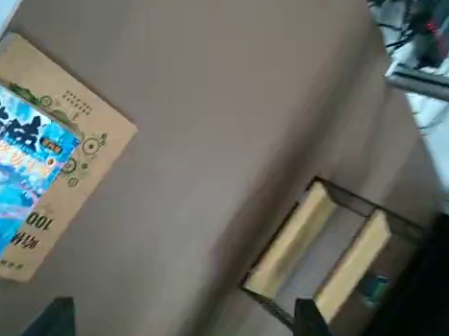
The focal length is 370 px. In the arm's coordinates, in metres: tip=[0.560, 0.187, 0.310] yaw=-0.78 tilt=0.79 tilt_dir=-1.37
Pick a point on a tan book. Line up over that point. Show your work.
Tan book: pixel (15, 64)
Going straight down, the gripper lands at: (8, 122)
Error right in the picture ≈ 0.021 m
Error up in the picture ≈ 0.045 m
Picture right, in the arm's axes = (cos(yaw), sin(yaw)) = (cos(-0.78), sin(-0.78)) = (0.711, -0.703)
Picture up, in the arm's axes = (-sin(yaw), cos(yaw)) = (0.703, 0.711)
Move = error right · picture right + error up · picture up = 0.021 · (0.711, -0.703) + 0.045 · (0.703, 0.711) = (0.047, 0.017) m
Goal = tip + move = (0.560, 0.187) + (0.047, 0.017) = (0.607, 0.204) m
Distance to move = √(0.047² + 0.017²) = 0.050 m
Lined up to begin with (within 0.02 m)? 0.050 ≥ 0.02, so no
